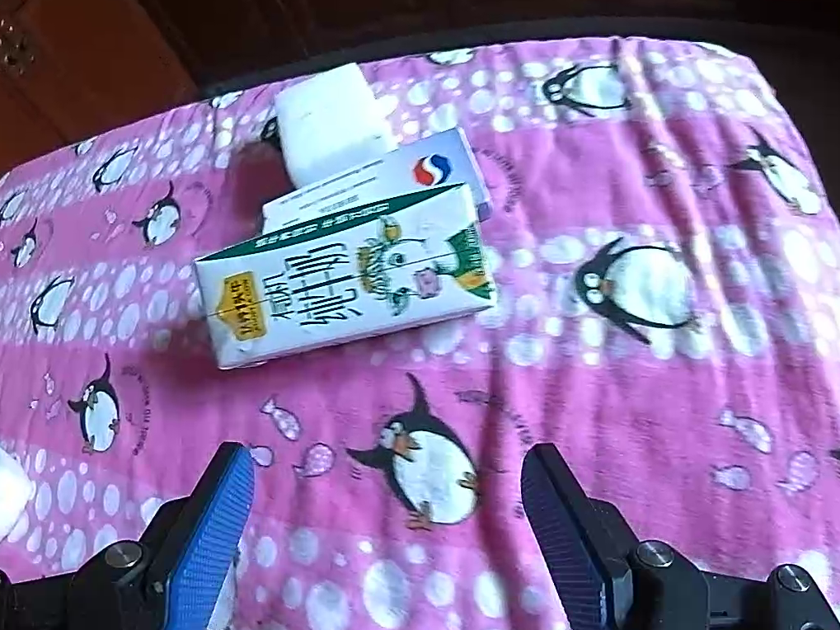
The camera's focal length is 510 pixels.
If the left half of the photo were blacked out, could you still see the part of the pink cloth at (729,429)?
(1) no
(2) yes
2
Suppose the lens faces north horizontally: is the pink cloth at (729,429) more to the east or west of the image centre?
(1) west
(2) east
2
